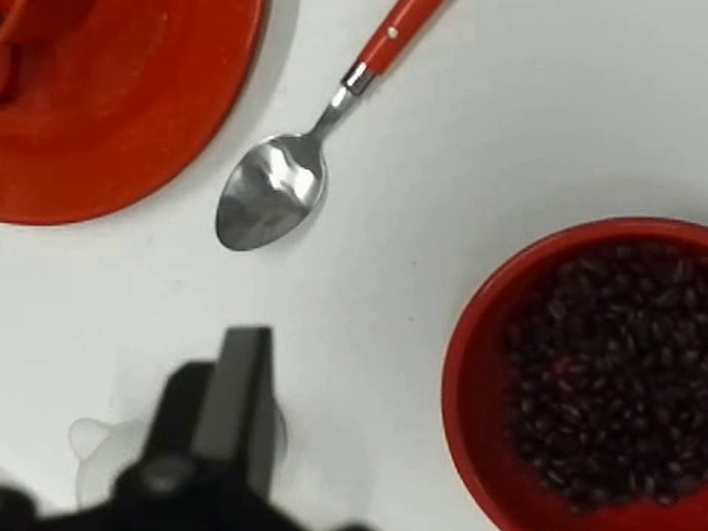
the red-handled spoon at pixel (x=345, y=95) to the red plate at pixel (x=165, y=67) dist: 3.5 inches
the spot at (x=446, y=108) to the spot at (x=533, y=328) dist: 4.2 inches
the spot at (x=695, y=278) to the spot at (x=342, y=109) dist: 6.9 inches
